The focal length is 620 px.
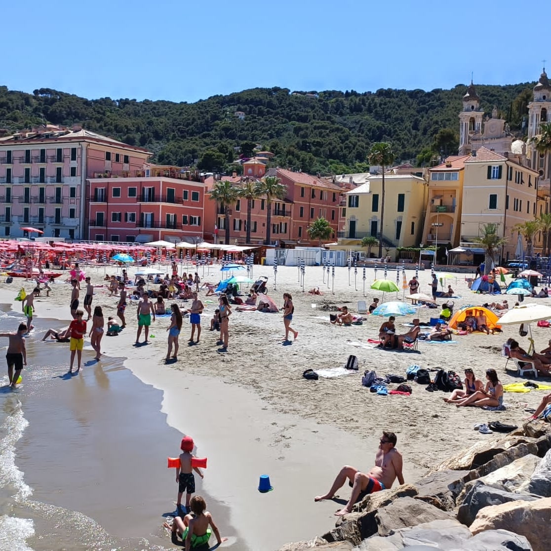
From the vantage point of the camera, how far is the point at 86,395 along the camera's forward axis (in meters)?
12.7

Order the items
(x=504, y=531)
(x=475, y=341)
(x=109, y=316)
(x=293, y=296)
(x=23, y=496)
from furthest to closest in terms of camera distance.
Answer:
1. (x=293, y=296)
2. (x=109, y=316)
3. (x=475, y=341)
4. (x=23, y=496)
5. (x=504, y=531)

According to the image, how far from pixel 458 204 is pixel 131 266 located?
31.7 m

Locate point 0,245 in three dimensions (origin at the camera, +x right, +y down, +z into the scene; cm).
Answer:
(-1996, -221, 4491)

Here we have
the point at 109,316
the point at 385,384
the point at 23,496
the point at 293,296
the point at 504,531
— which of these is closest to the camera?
the point at 504,531

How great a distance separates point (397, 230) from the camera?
61500mm

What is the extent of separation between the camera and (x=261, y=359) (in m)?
15.5

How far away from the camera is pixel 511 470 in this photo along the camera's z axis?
20.6 ft

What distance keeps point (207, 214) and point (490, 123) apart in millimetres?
35635

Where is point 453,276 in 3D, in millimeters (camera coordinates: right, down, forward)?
(11313, 47, 39188)

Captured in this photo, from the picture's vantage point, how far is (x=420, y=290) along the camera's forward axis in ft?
116

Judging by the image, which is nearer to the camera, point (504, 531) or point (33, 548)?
point (504, 531)

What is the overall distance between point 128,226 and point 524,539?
2403 inches

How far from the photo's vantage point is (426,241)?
2404 inches

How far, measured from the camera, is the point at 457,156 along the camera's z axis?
67.8 meters

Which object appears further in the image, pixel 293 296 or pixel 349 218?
pixel 349 218

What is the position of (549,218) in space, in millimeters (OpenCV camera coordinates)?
(22695, -4727, 51250)

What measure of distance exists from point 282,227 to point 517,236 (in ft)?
86.1

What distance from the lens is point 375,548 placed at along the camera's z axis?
4.80 meters

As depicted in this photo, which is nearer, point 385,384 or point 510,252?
point 385,384

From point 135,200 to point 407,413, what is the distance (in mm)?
54927

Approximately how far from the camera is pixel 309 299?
29297 millimetres

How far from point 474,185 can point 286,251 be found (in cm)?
1856
